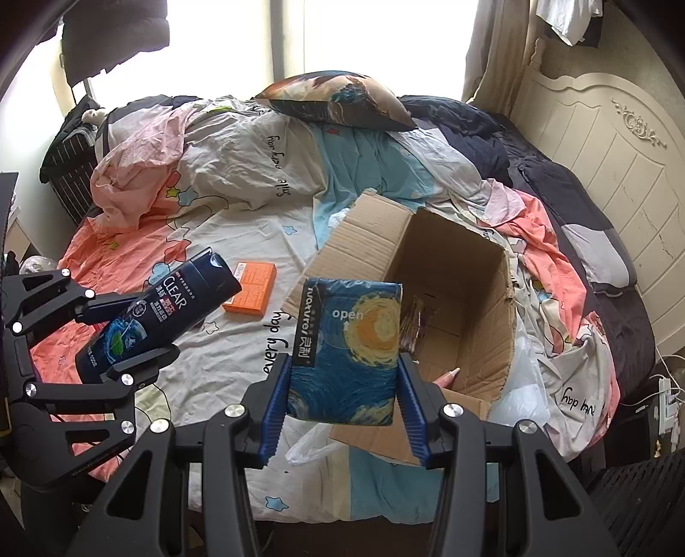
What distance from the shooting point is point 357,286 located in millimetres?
114

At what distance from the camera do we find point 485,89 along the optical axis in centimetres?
90.3

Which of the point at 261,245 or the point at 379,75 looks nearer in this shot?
the point at 261,245

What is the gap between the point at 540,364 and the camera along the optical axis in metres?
0.388

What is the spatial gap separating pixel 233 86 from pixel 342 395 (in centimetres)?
144.9

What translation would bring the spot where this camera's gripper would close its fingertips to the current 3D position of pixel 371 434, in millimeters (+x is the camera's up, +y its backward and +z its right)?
(-84, -72, 23)

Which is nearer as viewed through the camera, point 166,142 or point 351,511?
point 351,511

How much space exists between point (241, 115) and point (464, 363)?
2.520ft

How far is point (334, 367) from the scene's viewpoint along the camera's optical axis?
102mm

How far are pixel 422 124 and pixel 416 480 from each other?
0.867 metres

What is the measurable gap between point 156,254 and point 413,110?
33.43 inches

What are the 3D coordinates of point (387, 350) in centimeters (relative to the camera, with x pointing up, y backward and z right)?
(-2.4, -10.5, 1.8)

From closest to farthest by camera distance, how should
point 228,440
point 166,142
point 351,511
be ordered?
1. point 228,440
2. point 351,511
3. point 166,142

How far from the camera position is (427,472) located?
0.304 meters

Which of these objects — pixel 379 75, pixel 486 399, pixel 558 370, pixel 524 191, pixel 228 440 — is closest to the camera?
pixel 228 440

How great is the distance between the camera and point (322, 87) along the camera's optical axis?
484 mm

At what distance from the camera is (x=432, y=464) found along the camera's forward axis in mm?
63

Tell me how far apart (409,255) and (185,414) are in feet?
1.511

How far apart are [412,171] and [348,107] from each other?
22.4cm

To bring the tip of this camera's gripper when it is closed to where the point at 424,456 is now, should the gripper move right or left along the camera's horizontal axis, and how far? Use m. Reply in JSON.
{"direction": "right", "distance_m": 0.023}

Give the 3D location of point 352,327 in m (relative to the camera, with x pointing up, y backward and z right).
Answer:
(-0.014, -0.108, 0.004)

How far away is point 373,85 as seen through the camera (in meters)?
0.508

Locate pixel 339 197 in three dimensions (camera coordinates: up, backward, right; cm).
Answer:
(22.3, -58.6, -0.9)

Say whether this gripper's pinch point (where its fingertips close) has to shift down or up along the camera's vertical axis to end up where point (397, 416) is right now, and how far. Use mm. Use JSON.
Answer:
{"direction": "down", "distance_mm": 71}

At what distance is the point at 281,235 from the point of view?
52.3 centimetres

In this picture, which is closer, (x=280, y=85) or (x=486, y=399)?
(x=486, y=399)

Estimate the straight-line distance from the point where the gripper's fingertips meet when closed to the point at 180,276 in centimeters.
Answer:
11.5
